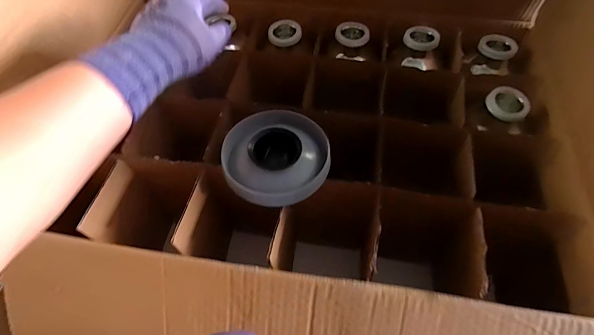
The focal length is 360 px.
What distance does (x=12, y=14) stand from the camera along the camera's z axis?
442 millimetres

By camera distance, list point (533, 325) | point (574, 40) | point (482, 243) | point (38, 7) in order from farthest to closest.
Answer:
point (574, 40) → point (38, 7) → point (482, 243) → point (533, 325)

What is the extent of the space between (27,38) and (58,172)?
308mm

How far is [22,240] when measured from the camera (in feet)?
0.868

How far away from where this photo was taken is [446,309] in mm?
365

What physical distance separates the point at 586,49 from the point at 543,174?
0.179 m

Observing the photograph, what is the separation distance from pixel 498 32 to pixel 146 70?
579 millimetres

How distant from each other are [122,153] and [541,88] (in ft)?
2.110

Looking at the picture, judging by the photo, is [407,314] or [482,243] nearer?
[407,314]

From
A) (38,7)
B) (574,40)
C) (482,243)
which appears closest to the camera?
(482,243)

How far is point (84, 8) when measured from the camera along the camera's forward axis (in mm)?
549

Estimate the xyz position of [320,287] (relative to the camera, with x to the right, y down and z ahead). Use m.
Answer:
(0.025, 0.129, 0.378)

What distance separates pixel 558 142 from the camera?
0.502m

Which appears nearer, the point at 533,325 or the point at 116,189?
the point at 533,325

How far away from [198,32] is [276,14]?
0.347 meters

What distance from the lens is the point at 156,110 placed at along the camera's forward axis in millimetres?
596

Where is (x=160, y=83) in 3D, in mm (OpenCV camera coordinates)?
(-133, -80, 347)

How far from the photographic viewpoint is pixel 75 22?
53.8 cm

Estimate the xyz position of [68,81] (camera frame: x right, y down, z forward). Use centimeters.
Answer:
(-18.5, -6.9, 28.7)

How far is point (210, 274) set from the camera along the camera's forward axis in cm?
39.6

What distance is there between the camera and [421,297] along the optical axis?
36.7cm

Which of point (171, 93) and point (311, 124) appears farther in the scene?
point (171, 93)

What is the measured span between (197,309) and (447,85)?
54.9 cm
